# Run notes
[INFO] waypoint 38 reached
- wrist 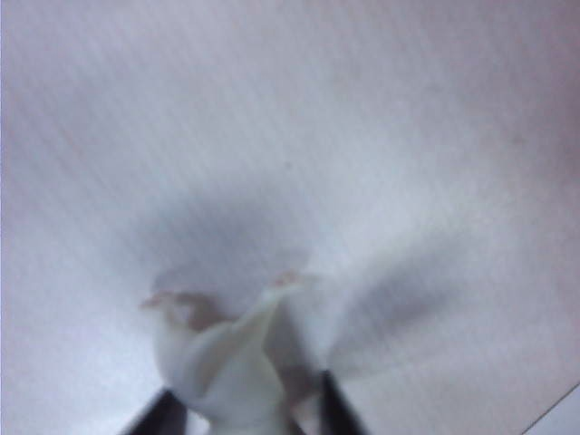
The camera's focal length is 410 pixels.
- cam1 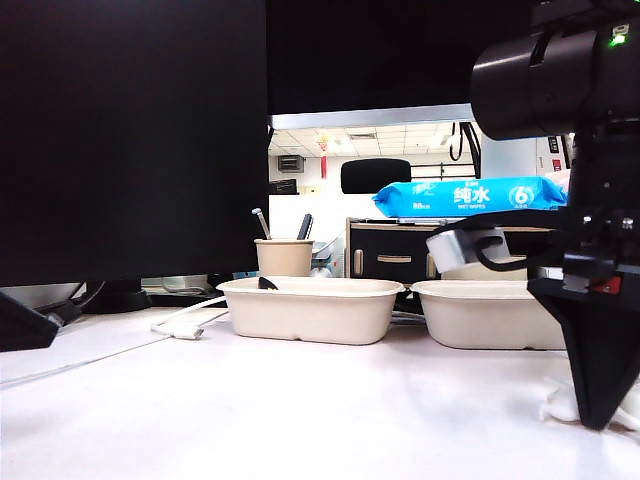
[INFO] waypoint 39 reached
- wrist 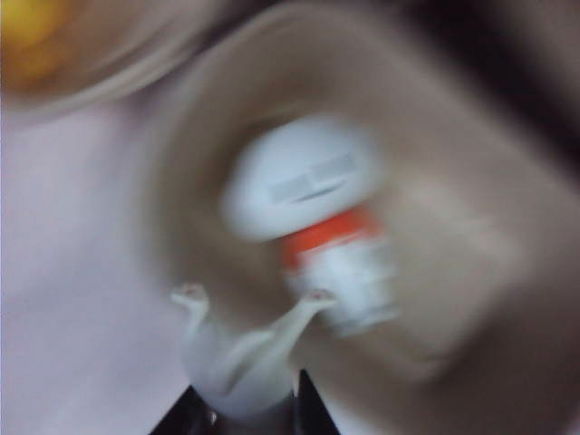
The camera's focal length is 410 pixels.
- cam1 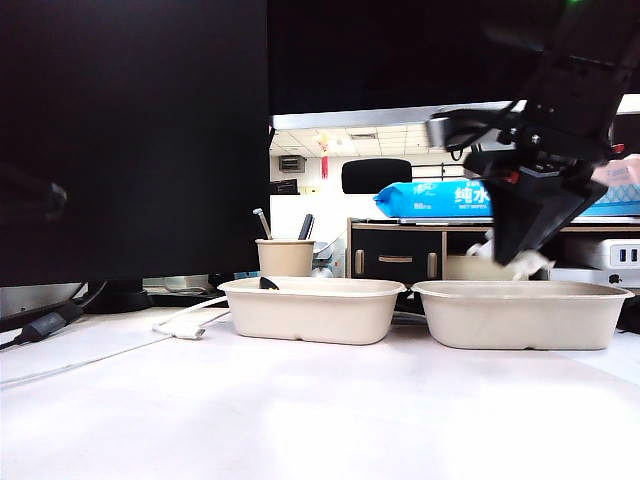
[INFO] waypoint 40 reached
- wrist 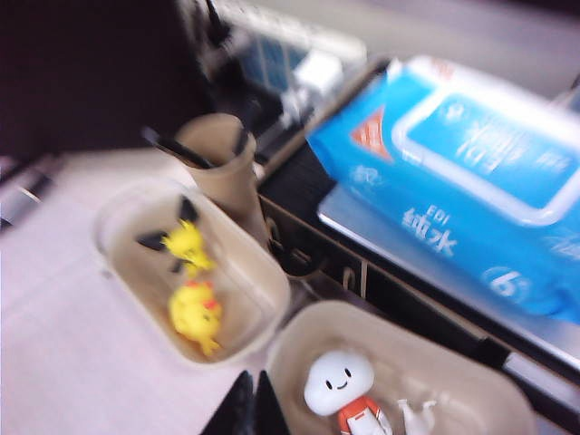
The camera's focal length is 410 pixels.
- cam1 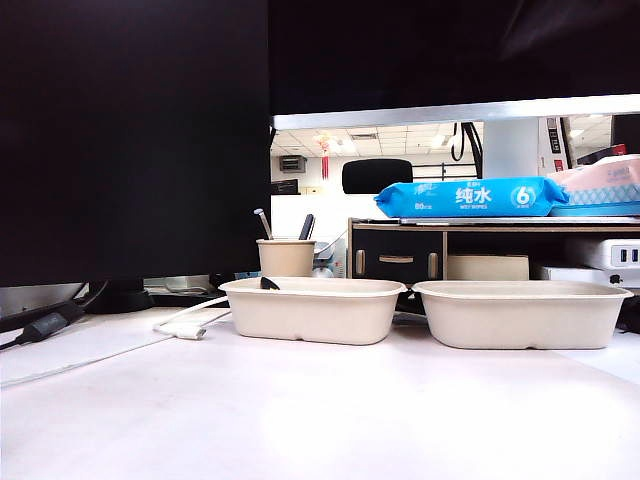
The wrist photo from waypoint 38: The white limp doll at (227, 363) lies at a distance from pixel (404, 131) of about 6 cm.
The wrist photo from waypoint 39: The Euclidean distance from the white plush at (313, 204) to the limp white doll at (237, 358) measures 8 cm.
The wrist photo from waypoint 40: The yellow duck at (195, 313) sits 36 cm from the camera.
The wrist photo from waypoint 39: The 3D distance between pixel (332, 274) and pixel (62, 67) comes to 14 cm.
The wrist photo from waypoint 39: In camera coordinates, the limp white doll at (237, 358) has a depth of 9 cm.
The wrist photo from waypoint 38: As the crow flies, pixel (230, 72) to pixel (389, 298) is 6 cm.
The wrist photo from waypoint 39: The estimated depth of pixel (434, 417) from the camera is 19 cm.
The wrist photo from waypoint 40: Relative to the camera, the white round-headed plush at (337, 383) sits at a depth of 31 cm.
